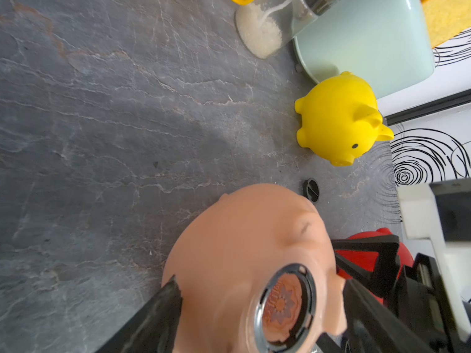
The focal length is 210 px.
Gripper-to-yellow piggy bank alignment offset, please. [inches] Roughly is fine.
4 to the right, then 1 up
Camera-to-yellow piggy bank range (inches)? Roughly is fine. Leave out the unit.
10
